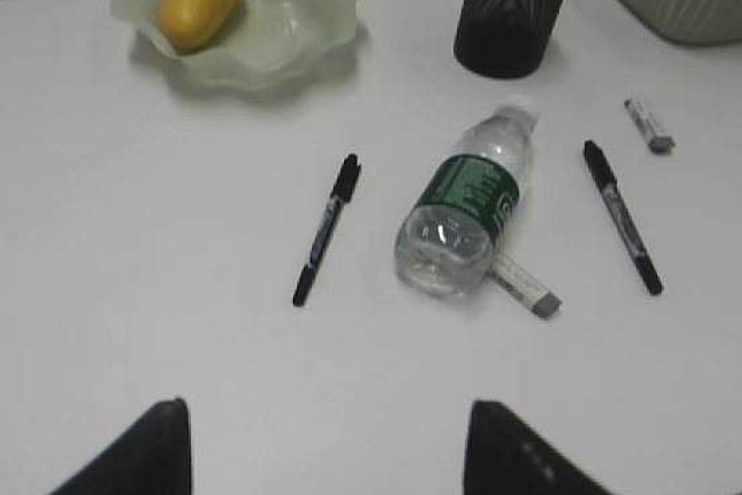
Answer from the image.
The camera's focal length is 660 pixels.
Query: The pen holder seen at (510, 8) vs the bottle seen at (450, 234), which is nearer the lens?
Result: the bottle
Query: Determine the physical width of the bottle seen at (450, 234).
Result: 2.1 inches
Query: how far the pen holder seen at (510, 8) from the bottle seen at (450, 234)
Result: 9.2 inches
